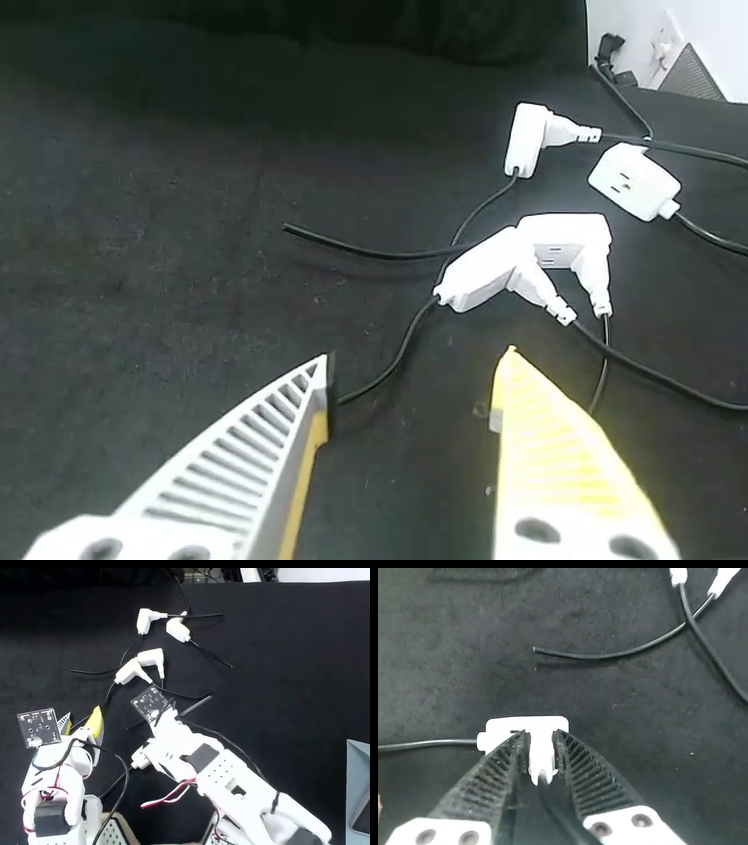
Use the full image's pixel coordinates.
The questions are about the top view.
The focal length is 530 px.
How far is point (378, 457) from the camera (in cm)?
23.6
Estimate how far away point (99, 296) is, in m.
0.269
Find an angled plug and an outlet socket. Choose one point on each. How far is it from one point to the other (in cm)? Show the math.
Angled plug: pixel (529, 130), depth ≈ 34.3 cm
Outlet socket: pixel (631, 180), depth ≈ 33.5 cm
Offset across the image ≈ 7.0 cm
Depth offset = 34.3 - 33.5 = 0.8 cm
Straight-line distance = √(offset across the image² + depth offset²) = √(7.0² + 0.8²) = 7.0 cm
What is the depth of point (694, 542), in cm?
22.9
